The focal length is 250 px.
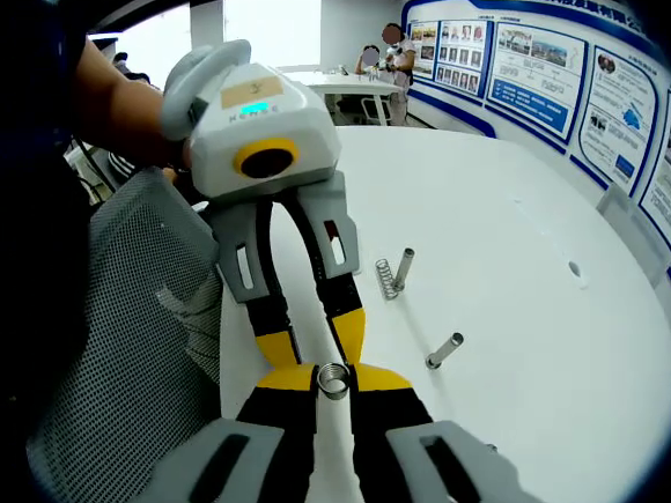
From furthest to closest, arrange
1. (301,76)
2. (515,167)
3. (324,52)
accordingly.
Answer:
(324,52), (301,76), (515,167)

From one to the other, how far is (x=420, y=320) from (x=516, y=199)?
0.444m

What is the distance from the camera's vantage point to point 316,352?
226mm

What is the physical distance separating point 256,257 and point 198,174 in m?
0.060

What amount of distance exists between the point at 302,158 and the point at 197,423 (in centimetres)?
25.6

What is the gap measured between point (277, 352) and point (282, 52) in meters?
4.526

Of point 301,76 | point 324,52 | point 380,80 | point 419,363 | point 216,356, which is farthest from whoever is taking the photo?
point 324,52

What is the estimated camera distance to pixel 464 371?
205 mm

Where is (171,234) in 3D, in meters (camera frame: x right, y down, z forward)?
(-0.199, -0.021, 0.248)

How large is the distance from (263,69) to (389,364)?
0.248 metres

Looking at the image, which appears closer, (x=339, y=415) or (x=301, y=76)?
(x=339, y=415)

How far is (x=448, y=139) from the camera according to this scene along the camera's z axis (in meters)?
0.715

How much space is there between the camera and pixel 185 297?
0.791 ft

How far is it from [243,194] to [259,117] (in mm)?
59

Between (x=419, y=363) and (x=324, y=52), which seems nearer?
(x=419, y=363)

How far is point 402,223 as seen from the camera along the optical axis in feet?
1.209

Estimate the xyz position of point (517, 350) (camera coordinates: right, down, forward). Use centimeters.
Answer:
(21.7, 11.9, 21.4)

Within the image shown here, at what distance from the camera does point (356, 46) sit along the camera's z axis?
3.128 m

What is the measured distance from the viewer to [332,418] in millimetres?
179

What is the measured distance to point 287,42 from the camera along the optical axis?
288.5 cm

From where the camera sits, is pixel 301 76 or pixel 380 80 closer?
pixel 380 80

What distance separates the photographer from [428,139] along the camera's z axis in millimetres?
684

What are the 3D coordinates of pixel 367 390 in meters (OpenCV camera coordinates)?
(0.012, 0.053, 0.081)
